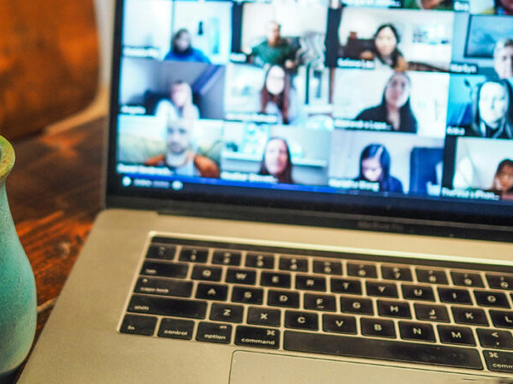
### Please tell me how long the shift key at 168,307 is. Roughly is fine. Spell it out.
Four centimetres.

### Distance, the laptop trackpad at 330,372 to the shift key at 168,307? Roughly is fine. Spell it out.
Nine centimetres.

